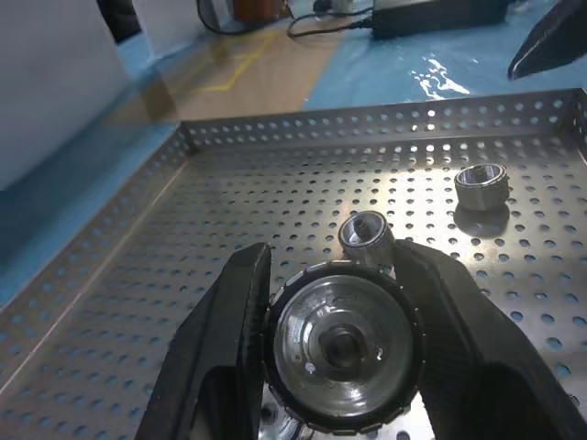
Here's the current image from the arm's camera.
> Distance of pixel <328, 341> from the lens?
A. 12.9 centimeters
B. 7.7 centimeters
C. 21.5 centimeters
B
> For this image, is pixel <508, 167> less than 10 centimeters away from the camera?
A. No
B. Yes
A
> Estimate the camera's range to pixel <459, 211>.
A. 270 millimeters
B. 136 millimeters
A
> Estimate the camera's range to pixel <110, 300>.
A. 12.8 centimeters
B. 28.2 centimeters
B
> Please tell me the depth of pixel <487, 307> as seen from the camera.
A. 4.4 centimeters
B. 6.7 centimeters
B
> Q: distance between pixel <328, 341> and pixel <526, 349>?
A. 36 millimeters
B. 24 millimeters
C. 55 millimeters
A
